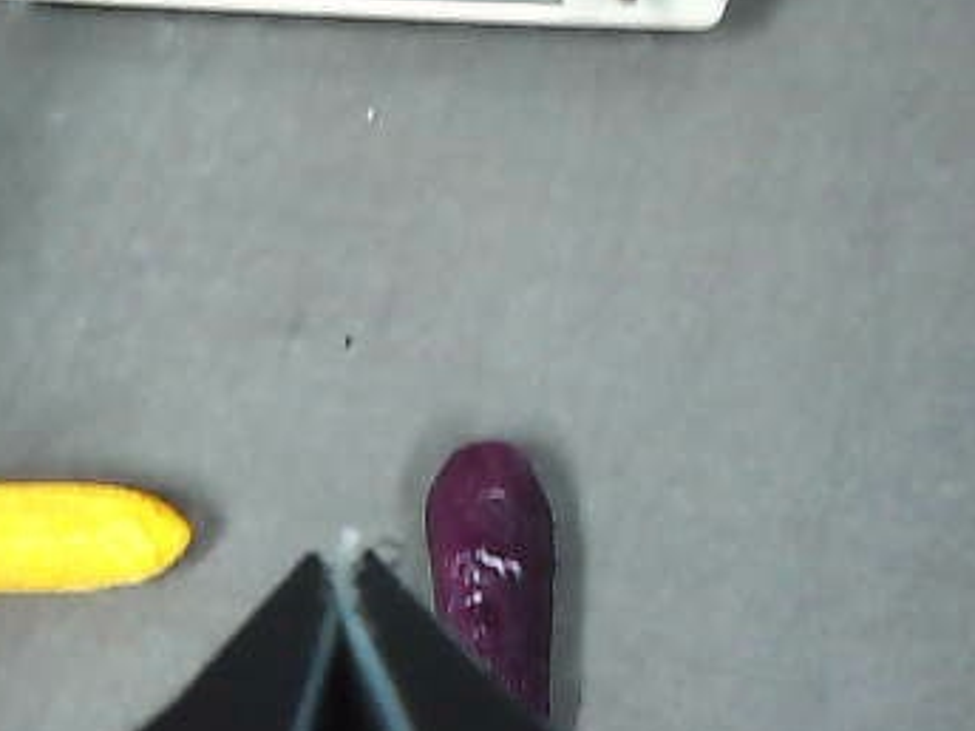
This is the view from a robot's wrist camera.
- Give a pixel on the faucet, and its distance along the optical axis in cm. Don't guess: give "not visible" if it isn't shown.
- not visible
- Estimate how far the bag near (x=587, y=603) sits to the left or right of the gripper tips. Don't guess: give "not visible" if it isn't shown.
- not visible
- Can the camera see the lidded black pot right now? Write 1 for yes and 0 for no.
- 0
